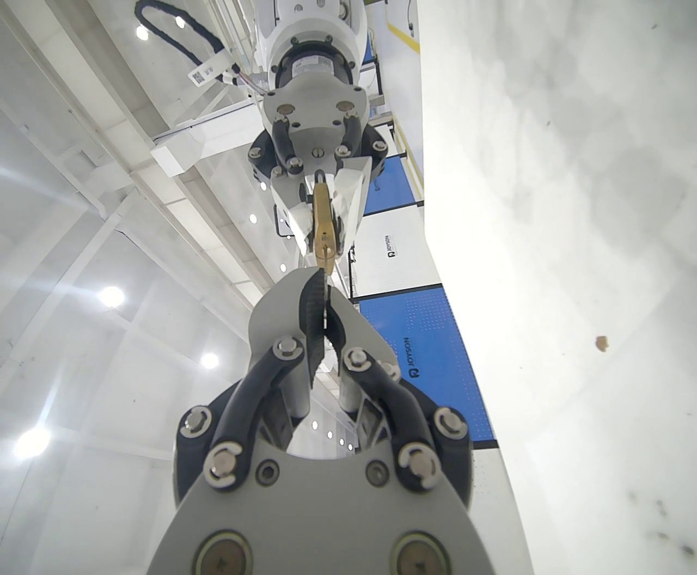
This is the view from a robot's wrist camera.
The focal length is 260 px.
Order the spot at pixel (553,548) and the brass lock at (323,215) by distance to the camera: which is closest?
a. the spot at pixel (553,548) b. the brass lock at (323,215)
b

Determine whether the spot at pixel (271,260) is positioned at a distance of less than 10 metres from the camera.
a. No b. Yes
b

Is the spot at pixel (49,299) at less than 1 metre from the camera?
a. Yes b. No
b

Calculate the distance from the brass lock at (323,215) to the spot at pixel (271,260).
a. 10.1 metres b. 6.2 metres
b

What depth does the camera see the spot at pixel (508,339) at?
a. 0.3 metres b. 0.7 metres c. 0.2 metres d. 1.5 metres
a

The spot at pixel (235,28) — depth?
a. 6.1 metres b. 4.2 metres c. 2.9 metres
b

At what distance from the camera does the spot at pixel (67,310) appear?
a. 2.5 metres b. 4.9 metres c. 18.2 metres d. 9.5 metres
a

